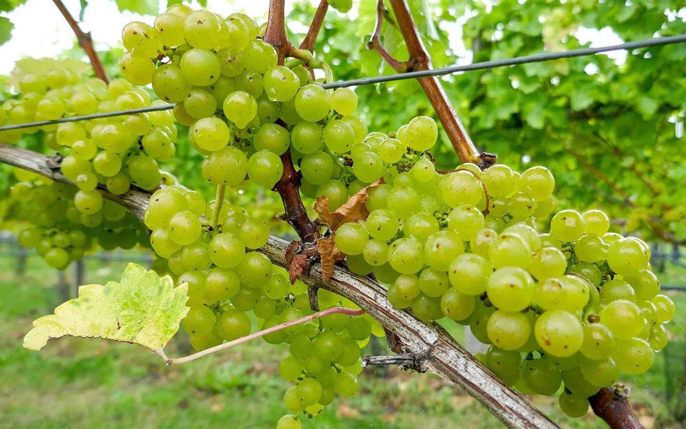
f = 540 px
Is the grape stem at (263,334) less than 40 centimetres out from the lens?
Yes.
